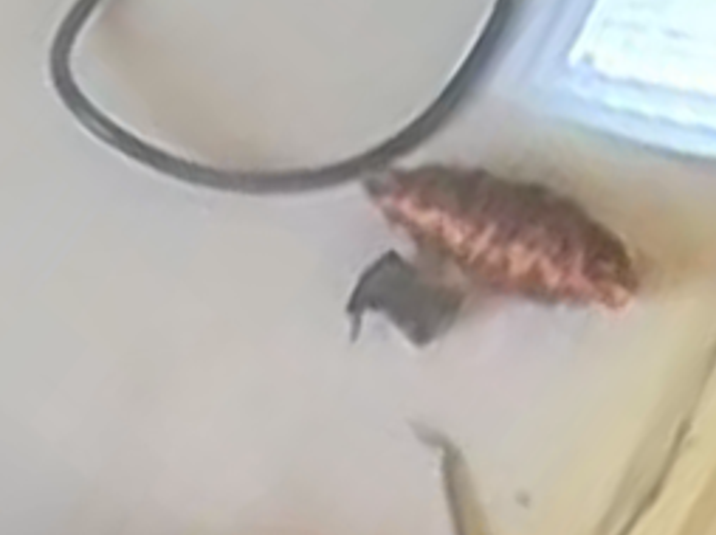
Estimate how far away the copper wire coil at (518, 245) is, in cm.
57.8
